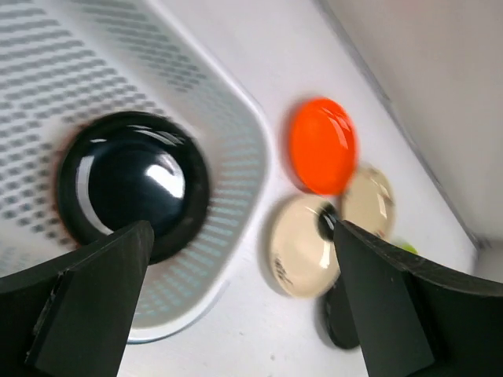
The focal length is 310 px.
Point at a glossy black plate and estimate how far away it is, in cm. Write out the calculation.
Position in the image: (131, 168)
Edges: (59, 163), (207, 204)
Span in pixels = √((207 − 59)² + (204 − 163)²) = 154 px
Actual span ≈ 14.5 cm
Distance = focal length × actual span ÷ span in pixels = 310 × 14.5 ÷ 154 = 29.2 cm
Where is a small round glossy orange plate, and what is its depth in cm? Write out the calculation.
Position in the image: (322, 141)
Edges: (323, 98), (323, 194)
Span in pixels = 194 − 98 = 96 px
Actual span ≈ 14.7 cm
Distance = focal length × actual span ÷ span in pixels = 310 × 14.7 ÷ 96 = 47.5 cm
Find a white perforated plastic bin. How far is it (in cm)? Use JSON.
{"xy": [81, 60], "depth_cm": 28.9}
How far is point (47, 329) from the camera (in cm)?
7.6
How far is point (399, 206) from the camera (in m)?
0.620
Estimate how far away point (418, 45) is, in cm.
49.1
